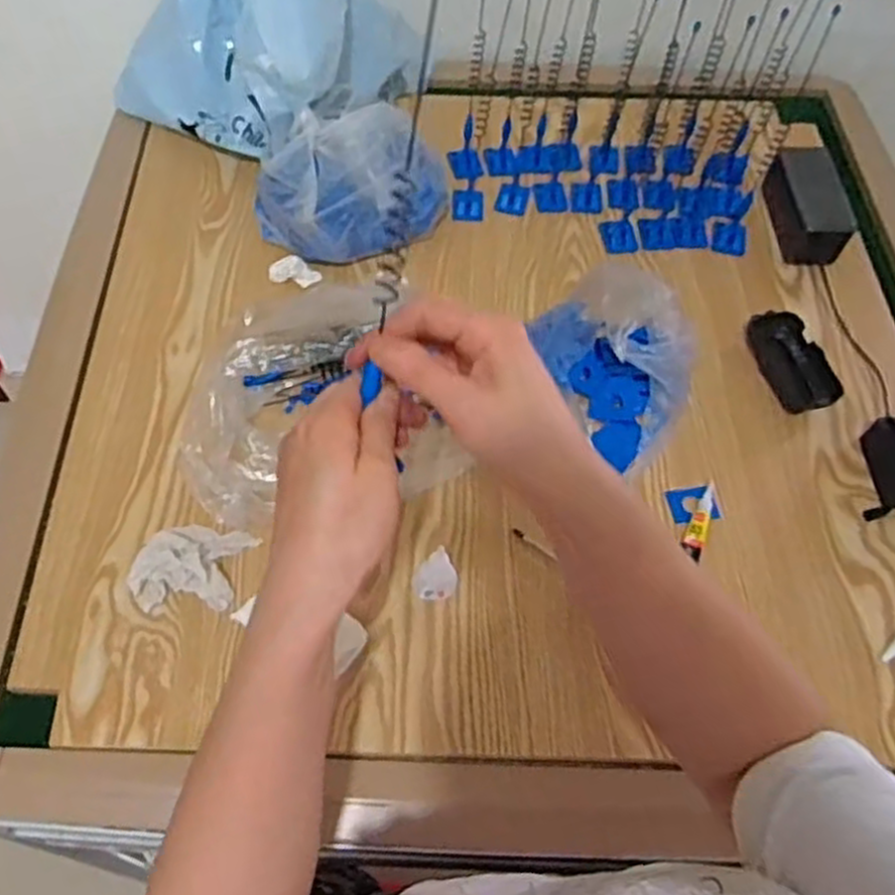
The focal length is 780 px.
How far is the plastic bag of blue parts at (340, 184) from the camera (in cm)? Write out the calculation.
Edge pixels: (256, 182), (447, 182)
Actual size ≈ 19.5 cm
Apparent size = 447 - 256 = 191 px
Depth = focal length · actual size / apparent size = 780 · 19.5 / 191 = 79.6 cm
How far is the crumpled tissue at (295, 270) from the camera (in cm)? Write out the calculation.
Edge pixels: (269, 266), (322, 277)
Actual size ≈ 5.5 cm
Apparent size = √((322 - 269)² + (277 - 266)²) = 54 px
Depth = focal length · actual size / apparent size = 780 · 5.5 / 54 = 79.4 cm
